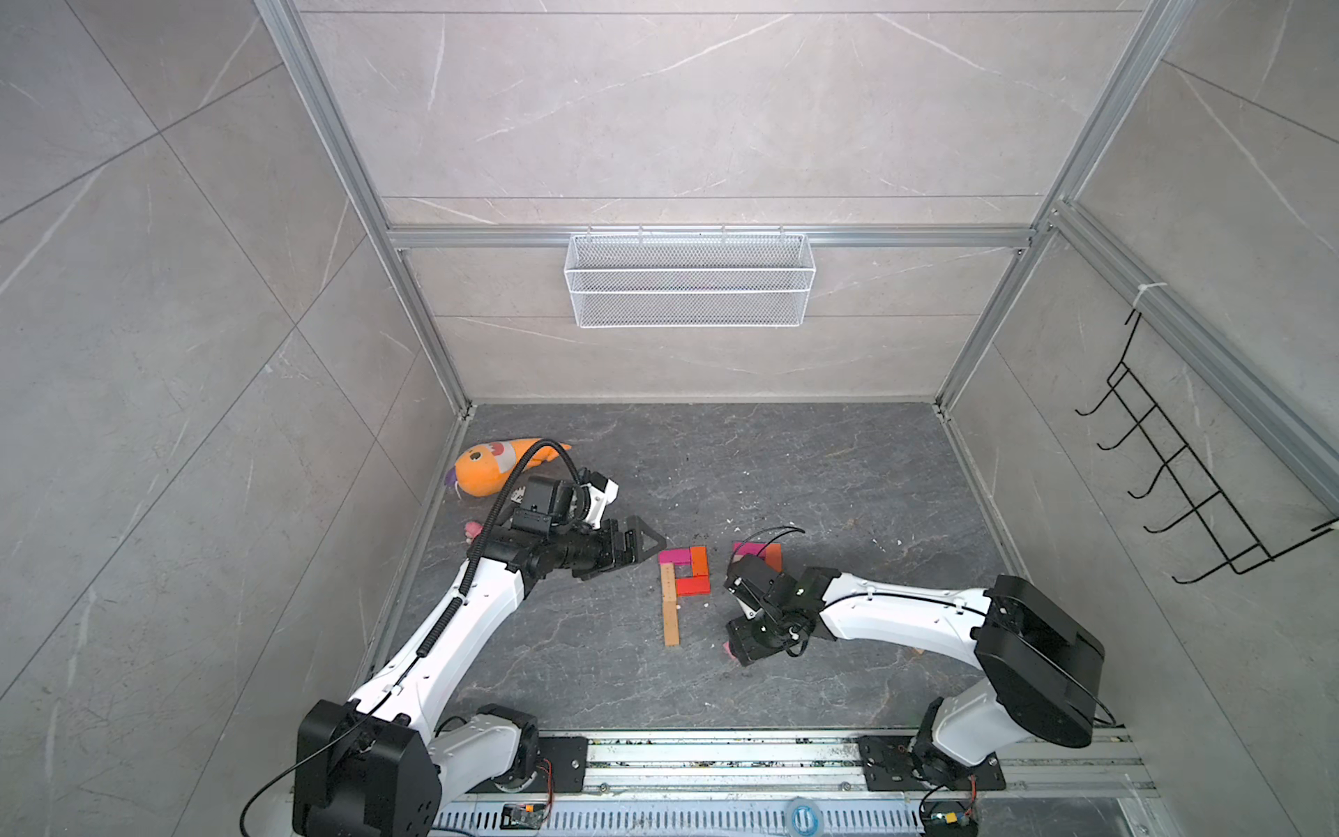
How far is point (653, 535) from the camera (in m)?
0.74
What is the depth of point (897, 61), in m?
0.75
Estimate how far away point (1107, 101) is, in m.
0.78
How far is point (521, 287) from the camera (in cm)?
102.5
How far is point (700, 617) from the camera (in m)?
0.90
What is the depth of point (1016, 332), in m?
1.03
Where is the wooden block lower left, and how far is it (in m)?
(671, 626), 0.876 m
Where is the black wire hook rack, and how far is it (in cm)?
(1148, 415), 73.6 cm
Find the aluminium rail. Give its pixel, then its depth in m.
(621, 765), 0.762 m
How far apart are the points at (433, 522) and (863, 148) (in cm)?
105.2
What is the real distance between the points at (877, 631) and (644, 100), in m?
0.81
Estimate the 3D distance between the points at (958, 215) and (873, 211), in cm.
15.6
